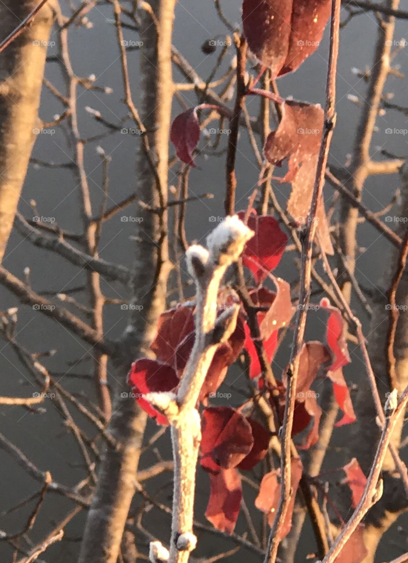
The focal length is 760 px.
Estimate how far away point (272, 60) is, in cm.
23.3
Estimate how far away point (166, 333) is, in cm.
28.0
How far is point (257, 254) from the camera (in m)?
0.29
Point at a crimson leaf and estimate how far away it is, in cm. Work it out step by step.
Location: (263, 245)
Opposite edges: (262, 281), (263, 215)
Size in the image = sqrt((263 - 262)**2 + (281 - 215)**2) = 66 px
True size ~ 2.5 cm
Depth = focal length * true size / size in the image = 760 * 2.5 / 66 = 28.8 cm
